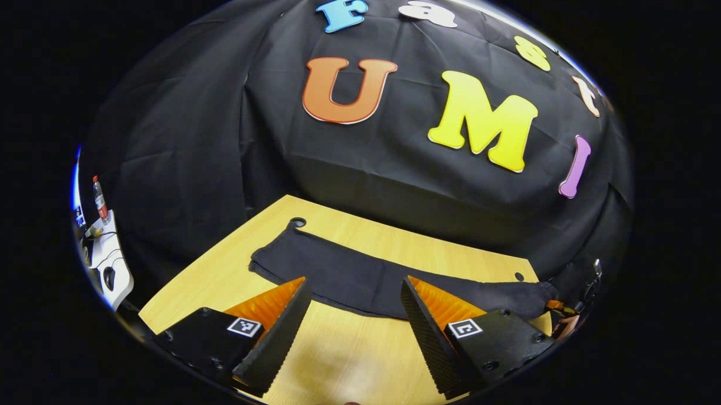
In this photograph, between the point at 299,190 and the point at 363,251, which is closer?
the point at 363,251

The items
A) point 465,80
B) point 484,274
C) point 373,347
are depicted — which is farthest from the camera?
point 484,274

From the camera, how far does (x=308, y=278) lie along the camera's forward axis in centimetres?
36.6

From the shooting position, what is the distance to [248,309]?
80 millimetres

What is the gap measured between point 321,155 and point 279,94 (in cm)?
31.9

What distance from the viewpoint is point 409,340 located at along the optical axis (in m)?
0.259

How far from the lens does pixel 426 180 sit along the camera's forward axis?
54.8 cm

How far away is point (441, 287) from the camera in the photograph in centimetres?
40.0

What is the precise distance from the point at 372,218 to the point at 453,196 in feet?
0.945

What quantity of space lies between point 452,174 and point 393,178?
0.186 metres

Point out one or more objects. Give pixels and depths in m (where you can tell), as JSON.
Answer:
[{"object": "cuffs", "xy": [268, 265], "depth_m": 0.363}, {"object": "tabletop", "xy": [344, 368]}, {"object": "jeans", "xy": [362, 283], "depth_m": 0.384}]

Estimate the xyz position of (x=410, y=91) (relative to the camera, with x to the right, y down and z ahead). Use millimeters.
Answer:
(144, -369, 449)

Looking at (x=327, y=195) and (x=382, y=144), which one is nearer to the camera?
(x=382, y=144)

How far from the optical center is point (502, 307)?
32.6cm

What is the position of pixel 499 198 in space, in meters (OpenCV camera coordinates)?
(0.464, -0.018, 0.508)

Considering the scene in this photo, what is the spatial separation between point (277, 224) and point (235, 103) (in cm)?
59.2

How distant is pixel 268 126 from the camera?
1.927 feet

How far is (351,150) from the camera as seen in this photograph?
1.832 feet
